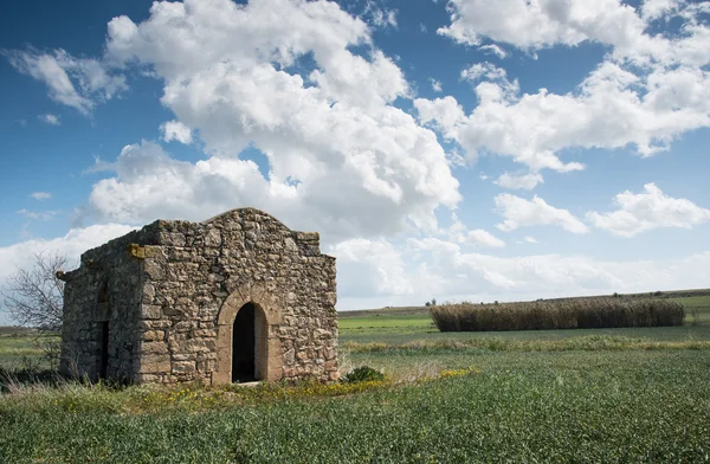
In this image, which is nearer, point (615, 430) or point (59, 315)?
point (615, 430)

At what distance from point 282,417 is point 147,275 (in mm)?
5002

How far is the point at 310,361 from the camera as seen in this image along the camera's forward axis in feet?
47.5

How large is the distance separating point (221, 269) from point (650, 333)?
118 ft

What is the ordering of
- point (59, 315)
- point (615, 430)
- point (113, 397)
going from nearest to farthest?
1. point (615, 430)
2. point (113, 397)
3. point (59, 315)

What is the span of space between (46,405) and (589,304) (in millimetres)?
47370

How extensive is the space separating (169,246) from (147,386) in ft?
10.5

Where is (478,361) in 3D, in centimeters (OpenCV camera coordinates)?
(535, 561, 2284)

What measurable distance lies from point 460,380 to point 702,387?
5817 mm

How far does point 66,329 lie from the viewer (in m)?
16.4

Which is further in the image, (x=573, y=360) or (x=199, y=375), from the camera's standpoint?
(x=573, y=360)

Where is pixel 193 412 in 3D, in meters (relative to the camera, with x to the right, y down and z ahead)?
(-3.14, 3.51, 10.25)

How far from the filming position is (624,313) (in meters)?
47.4

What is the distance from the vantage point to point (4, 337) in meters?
57.3

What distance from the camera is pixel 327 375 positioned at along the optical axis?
48.6ft

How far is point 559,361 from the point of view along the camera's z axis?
71.9 ft

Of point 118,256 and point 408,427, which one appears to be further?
point 118,256

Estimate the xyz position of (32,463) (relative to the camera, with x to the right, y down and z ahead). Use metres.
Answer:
(-4.16, 2.98, 6.80)

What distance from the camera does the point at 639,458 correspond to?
6.65 meters

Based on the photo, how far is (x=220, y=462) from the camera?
669 centimetres

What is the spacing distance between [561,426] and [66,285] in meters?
15.2

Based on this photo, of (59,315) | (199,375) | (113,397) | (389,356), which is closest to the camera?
(113,397)

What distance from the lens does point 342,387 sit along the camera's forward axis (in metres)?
13.4
